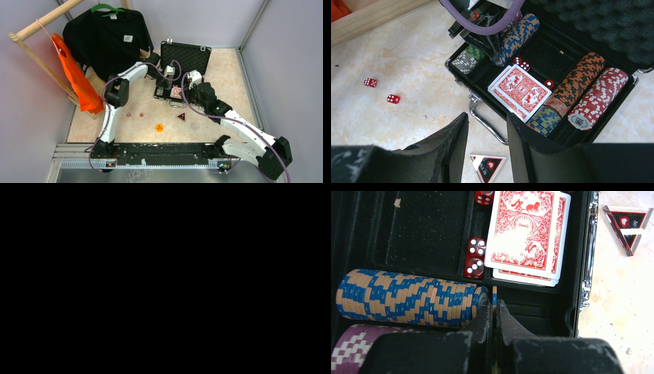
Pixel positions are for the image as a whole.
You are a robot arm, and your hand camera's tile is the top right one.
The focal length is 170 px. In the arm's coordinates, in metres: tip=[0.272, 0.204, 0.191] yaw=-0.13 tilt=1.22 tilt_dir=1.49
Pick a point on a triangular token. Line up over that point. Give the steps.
Triangular token: pixel (488, 167)
Spot straight below the gripper: (501, 135)
Gap right in the picture ≈ -0.026 m
Gap up in the picture ≈ -0.057 m
Picture right, in the arm's axes = (cos(yaw), sin(yaw)) = (cos(-0.13), sin(-0.13)) = (0.992, -0.130)
Picture up, in the arm's axes = (-sin(yaw), cos(yaw)) = (0.130, 0.992)
Move = gap right · picture right + gap up · picture up = -0.026 · (0.992, -0.130) + (-0.057) · (0.130, 0.992) = (-0.033, -0.053) m
Target = tip + move = (0.272, 0.204) + (-0.033, -0.053) = (0.239, 0.151) m
Length of the move = √((-0.033)² + (-0.053)²) = 0.062 m
Already lined up (within 0.02 m)? 0.062 ≥ 0.02, so no
